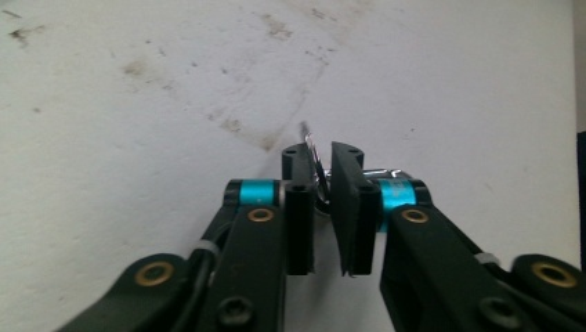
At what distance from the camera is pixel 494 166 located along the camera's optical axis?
5.83 inches

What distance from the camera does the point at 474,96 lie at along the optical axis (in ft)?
0.560

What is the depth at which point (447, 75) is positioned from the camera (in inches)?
6.88

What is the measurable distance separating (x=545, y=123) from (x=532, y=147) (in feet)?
0.080

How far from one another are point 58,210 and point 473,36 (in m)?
0.246

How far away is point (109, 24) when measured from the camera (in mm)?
144

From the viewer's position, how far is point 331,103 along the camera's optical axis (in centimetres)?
14.6

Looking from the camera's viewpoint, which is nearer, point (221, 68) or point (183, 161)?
point (183, 161)

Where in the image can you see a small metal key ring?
[313, 161]

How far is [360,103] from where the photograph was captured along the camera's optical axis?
0.493 feet

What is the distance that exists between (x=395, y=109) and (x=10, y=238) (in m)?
0.162

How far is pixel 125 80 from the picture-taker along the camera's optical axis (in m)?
0.130

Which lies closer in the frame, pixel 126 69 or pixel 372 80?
pixel 126 69

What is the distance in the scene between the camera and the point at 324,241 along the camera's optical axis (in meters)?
0.101

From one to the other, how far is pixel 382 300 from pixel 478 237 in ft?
0.177

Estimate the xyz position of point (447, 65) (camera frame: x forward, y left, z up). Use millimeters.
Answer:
(180, -93, 60)

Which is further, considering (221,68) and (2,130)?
(221,68)

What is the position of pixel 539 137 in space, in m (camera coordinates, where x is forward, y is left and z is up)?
(0.165, -0.137, 0.016)
